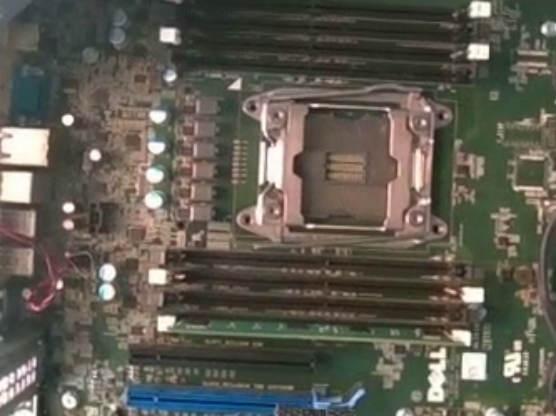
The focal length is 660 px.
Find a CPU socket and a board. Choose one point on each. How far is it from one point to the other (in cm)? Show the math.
CPU socket: pixel (346, 156), depth ≈ 32.7 cm
Board: pixel (152, 67), depth ≈ 33.0 cm
Offset across the image ≈ 10.7 cm
Depth offset = 33.0 − 32.7 = 0.3 cm
Total distance = √(offset across the image² + depth offset²) = √(10.7² + 0.3²) = 10.7 cm
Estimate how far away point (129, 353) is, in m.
0.319
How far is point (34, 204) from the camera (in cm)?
31.5
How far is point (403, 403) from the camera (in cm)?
32.6
